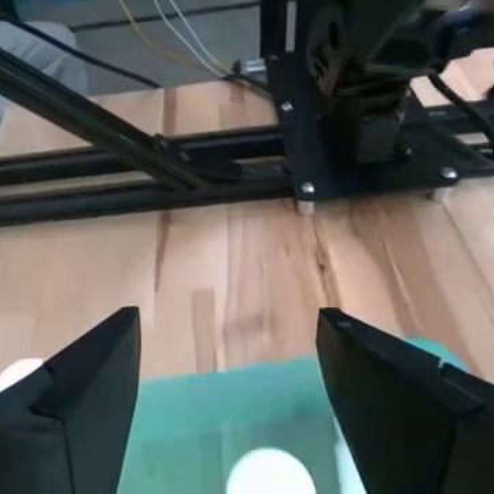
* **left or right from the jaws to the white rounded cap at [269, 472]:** Right.
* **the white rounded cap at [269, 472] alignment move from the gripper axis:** 2 centimeters right, 9 centimeters down.
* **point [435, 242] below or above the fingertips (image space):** Above.
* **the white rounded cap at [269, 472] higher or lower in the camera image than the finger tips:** Lower.
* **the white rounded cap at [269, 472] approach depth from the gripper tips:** 4 centimeters.
